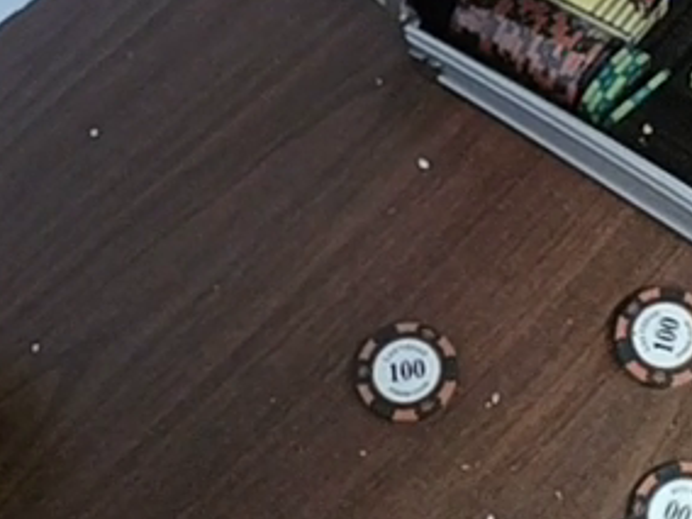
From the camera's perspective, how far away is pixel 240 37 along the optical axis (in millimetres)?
430

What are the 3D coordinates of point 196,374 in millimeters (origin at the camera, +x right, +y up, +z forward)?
(-64, -50, 348)

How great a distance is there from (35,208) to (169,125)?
0.08 meters

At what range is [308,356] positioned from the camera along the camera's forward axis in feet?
1.12

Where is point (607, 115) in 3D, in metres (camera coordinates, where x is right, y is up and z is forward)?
(0.110, 0.057, 0.328)

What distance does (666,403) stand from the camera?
29.9 cm

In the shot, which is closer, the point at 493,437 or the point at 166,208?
the point at 493,437

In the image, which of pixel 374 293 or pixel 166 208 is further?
pixel 166 208

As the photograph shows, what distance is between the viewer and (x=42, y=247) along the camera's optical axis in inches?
15.59

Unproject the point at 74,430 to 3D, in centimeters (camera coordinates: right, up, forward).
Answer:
(-11.9, -7.8, 34.7)

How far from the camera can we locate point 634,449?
29.5 cm

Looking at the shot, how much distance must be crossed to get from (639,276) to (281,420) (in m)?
0.16

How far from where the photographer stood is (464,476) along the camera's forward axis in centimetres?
30.5

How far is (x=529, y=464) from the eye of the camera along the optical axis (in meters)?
0.30

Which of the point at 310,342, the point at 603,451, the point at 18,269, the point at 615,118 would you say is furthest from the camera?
the point at 18,269

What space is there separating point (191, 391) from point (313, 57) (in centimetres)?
18.1

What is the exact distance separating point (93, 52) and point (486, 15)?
0.772 ft

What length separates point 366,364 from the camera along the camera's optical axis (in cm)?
32.9

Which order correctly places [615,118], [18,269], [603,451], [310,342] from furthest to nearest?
[18,269] > [310,342] > [615,118] > [603,451]

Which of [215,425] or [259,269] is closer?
[215,425]

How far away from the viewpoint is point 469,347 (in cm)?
32.8

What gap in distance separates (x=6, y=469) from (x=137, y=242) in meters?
0.12

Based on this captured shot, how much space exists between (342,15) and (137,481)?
0.838 ft
